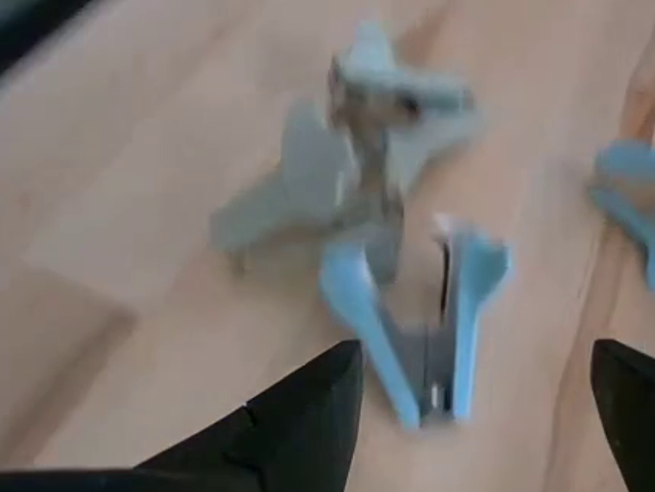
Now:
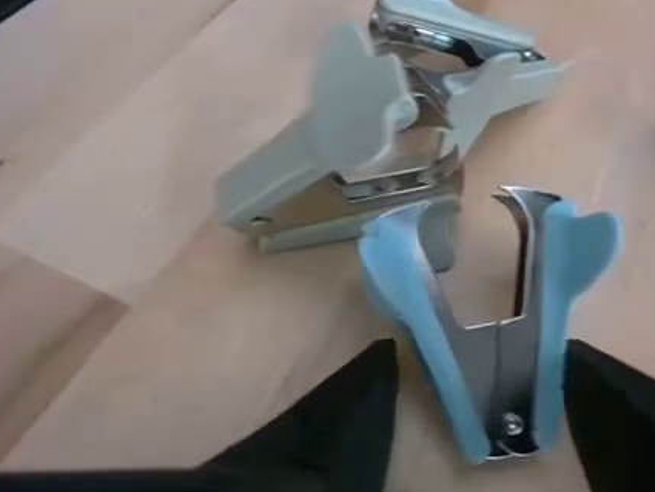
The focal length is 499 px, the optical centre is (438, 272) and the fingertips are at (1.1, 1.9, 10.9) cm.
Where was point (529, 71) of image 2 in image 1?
[459, 120]
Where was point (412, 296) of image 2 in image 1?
[360, 308]
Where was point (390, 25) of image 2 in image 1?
[348, 88]
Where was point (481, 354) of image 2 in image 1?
[414, 348]
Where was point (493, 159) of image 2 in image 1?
[430, 192]
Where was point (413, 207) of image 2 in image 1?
[361, 241]
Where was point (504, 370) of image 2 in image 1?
[431, 360]
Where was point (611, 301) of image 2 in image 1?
[520, 302]
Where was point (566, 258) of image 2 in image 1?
[474, 278]
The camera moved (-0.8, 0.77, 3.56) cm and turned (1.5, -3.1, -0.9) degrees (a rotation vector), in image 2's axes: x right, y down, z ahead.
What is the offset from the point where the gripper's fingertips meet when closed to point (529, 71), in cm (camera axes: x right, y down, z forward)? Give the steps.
In image 1: (459, 120)
Lens distortion: small
Without the rotation = (459, 120) rotated by (-1.5, 3.1, 0.9) degrees = (488, 134)
Disparity in y = 134 − 71 = 63 px
Pixels from centre = 134 − 272 = -138 px
Depth = (focal length × move down − pixels from centre × move ahead) ÷ disparity = (499 × 0.77 − (-138) × 3.56) ÷ 63 = (384.23 − (-491.28)) ÷ 63 = 875.51 ÷ 63 = 13.9 cm
Right of the camera = (x − centre x) × depth ÷ focal length = (529 − 438) × 13.9 ÷ 499 = 2.5 cm
Down from the camera = (y − centre y) × depth ÷ focal length = (71 − 272) × 13.9 ÷ 499 = -5.6 cm
Offset = (right, down, depth) − fingertips = (2.5, -5.6, 13.9) − (1.1, 1.9, 10.9) = (1.4, -7.5, 3.0) cm
Between the fingers? no
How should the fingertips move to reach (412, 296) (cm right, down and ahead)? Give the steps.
In image 1: (360, 308)
Lens distortion: small
Without the rotation = (360, 308) rotated by (-1.5, 3.1, 0.9) degrees = (387, 320)
Disparity in x = 387 − 412 = -25 px
Pixels from centre = 387 − 438 = -51 px
Depth = (focal length × move right − pixels from centre × move ahead) ÷ disparity = (499 × (-0.8) − (-51) × 3.56) ÷ (-25) = (-399.2 − (-181.56)) ÷ (-25) = -217.64 ÷ (-25) = 8.7 cm
Right of the camera = (x − centre x) × depth ÷ focal length = (412 − 438) × 8.7 ÷ 499 = -0.5 cm
Down from the camera = (y − centre y) × depth ÷ focal length = (296 − 272) × 8.7 ÷ 499 = 0.4 cm
Offset = (right, down, depth) − fingertips = (-0.5, 0.4, 8.7) − (1.1, 1.9, 10.9) = (-1.6, -1.5, -2.2) cm
Between the fingers? no
